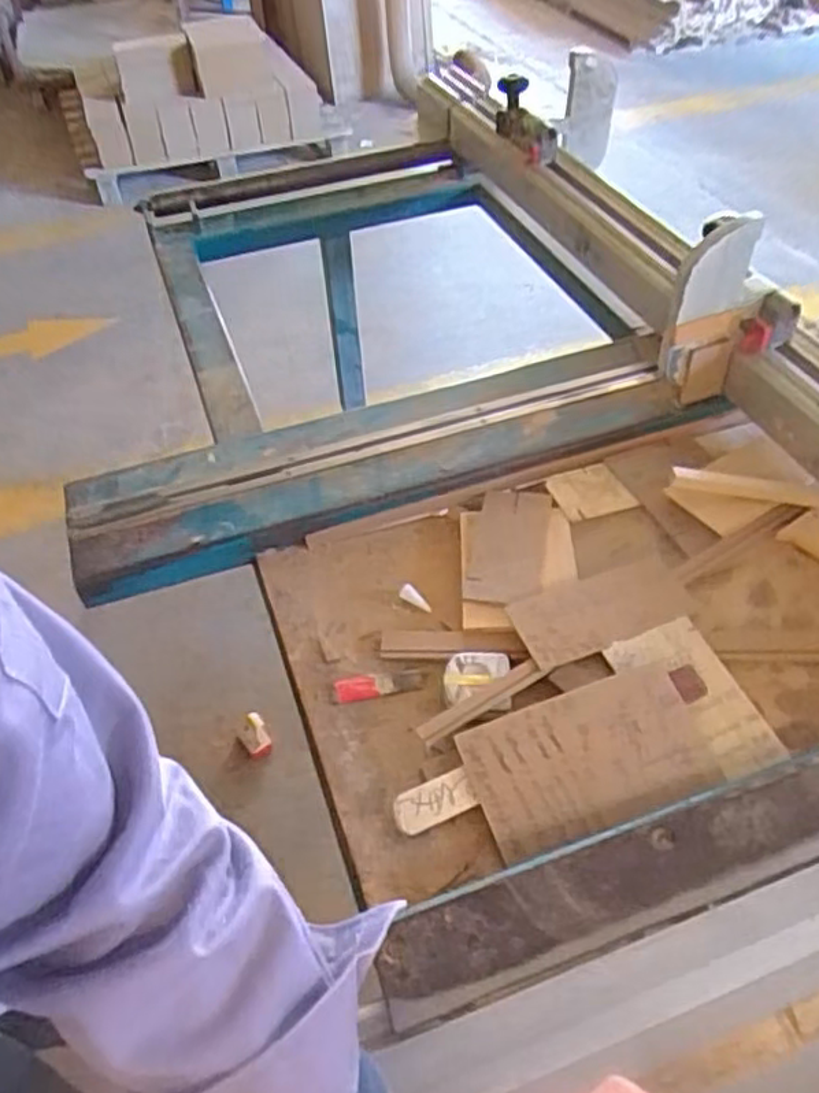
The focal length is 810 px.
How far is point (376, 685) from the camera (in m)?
0.671
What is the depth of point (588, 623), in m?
0.699
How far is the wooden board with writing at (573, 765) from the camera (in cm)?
60.3
